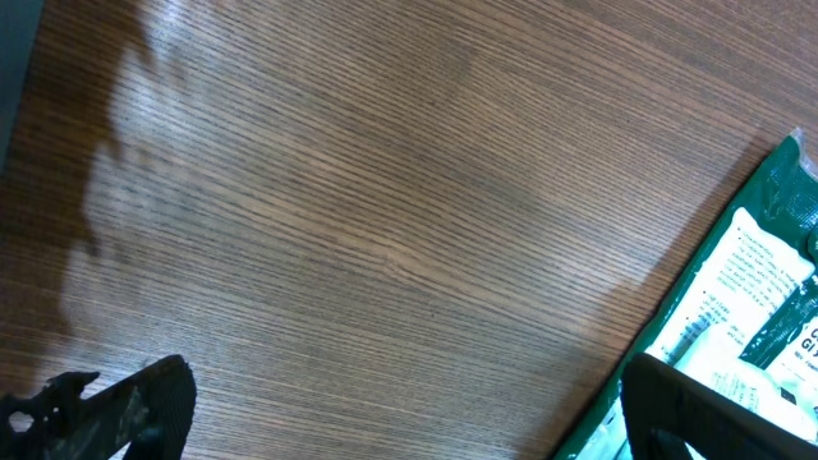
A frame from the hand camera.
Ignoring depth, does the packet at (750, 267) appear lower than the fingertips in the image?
no
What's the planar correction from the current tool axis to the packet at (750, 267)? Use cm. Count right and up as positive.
[16.6, -3.2]
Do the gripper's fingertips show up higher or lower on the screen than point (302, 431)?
higher
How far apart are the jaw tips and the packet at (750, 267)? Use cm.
19.7
